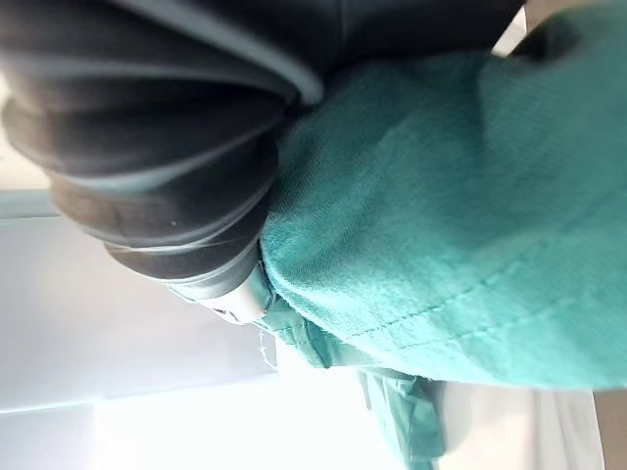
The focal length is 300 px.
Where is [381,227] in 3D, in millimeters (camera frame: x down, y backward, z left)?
(-4, -67, -17)

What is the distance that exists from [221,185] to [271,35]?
0.034 metres

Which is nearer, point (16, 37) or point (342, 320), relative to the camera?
point (16, 37)

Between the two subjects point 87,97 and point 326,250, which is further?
point 326,250

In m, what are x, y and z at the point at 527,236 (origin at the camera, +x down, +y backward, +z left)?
(-0.002, -0.053, -0.040)

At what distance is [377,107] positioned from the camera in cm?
6.0

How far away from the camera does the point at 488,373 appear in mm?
69

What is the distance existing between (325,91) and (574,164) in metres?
0.046

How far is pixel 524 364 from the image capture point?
0.061m

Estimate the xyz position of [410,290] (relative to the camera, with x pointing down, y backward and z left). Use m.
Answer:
(0.010, -0.069, -0.024)

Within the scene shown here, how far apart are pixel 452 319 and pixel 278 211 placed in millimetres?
49

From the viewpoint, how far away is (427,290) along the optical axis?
0.066 meters

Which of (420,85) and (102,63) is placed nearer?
(102,63)

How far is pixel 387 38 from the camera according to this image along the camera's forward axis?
51 mm

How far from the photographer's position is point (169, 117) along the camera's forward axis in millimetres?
48

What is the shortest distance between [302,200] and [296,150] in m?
0.012

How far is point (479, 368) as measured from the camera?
7.0 cm

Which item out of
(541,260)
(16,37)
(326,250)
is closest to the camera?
(16,37)

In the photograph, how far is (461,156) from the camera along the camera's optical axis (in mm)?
59

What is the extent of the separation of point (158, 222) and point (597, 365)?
0.086 meters

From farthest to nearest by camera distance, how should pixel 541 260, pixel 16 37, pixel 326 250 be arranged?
pixel 326 250, pixel 541 260, pixel 16 37

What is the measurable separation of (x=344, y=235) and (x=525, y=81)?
0.142 ft

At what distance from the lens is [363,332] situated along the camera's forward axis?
7.9cm
